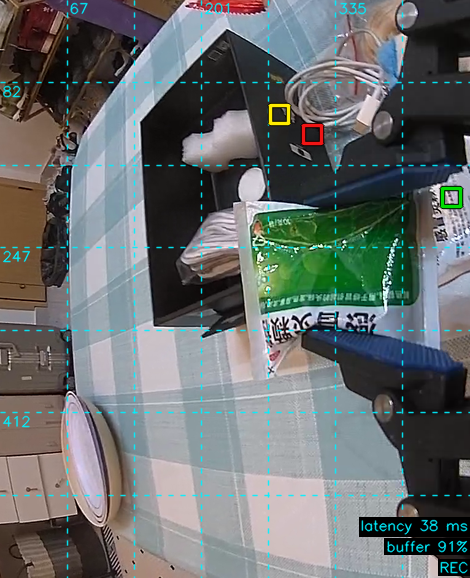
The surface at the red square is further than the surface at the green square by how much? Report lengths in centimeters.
6.0 centimeters

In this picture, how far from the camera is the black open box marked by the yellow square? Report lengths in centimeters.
21.1 centimeters

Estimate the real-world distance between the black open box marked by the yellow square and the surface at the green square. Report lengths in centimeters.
11.2 centimeters

